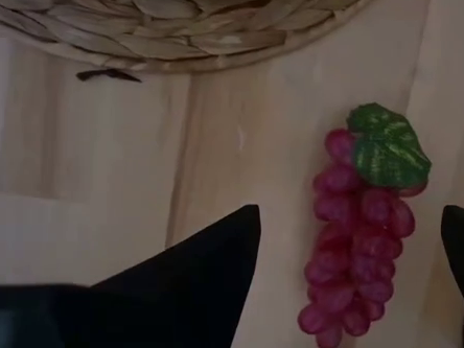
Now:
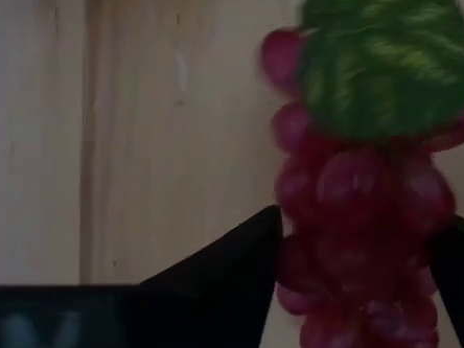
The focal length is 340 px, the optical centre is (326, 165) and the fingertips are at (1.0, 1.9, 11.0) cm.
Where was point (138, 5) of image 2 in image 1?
[219, 97]
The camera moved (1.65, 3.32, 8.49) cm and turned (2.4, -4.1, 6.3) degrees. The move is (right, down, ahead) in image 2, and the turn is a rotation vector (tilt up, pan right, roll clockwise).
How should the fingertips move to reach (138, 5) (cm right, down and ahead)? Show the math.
Match in image 1: (219, 97)
Lens distortion: small
Without the rotation = (219, 97) rotated by (-2.4, 4.1, -6.3) degrees = (240, 123)
Parallax in y = 123 - 5 = 118 px
Pixels from centre = 123 - 165 = -42 px
Depth = (focal length · move down - pixels from centre · move ahead) / parallax = (340 · 3.32 - (-42) · 8.49) / 118 = (1128.8 - (-356.58)) / 118 = 1485.38 / 118 = 12.6 cm
Right of the camera ≈ -7.1 cm
Down from the camera ≈ -6.0 cm
From the fingertips = (right, down, depth) - fingertips = (-7.1, -6.0, 12.6) - (1.0, 1.9, 11.0) = (-8.1, -7.9, 1.6) cm
Is that point where the fingertips would close? no
